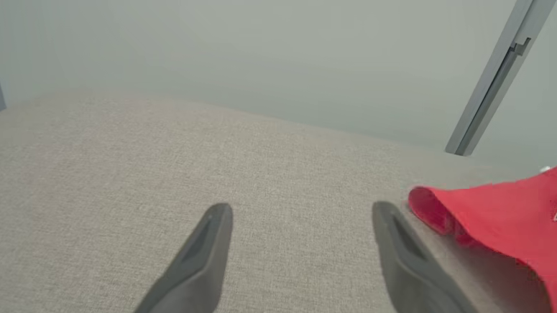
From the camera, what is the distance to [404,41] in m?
0.645

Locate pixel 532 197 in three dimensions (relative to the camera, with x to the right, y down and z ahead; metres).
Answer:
(0.239, 0.037, 0.310)

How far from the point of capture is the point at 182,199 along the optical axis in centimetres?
26.9

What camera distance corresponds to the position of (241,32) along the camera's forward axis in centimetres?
65.9

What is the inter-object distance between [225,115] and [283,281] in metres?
0.265

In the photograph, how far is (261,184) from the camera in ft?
0.981

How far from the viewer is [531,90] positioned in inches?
26.72

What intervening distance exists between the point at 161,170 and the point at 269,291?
0.484 ft

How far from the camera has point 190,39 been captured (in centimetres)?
67.1

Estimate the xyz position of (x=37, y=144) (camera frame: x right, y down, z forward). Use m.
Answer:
(-0.206, -0.010, 0.318)

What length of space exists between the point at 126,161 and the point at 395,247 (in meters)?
0.275

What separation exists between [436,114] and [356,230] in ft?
1.761

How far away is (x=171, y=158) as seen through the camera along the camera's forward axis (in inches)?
12.58

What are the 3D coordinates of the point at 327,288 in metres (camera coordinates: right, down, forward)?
(0.030, 0.083, 0.213)

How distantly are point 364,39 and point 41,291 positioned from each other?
23.94 inches

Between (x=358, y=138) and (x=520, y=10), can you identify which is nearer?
(x=358, y=138)

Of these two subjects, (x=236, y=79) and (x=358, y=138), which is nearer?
(x=358, y=138)

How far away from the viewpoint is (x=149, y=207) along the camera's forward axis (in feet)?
0.846

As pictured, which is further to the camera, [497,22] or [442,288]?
[497,22]

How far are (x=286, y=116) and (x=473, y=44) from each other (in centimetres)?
37.6

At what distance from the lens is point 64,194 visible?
261 millimetres

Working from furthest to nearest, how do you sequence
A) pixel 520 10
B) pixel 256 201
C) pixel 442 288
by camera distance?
pixel 520 10 → pixel 256 201 → pixel 442 288

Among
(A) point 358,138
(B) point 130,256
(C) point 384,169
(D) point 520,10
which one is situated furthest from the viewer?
(D) point 520,10
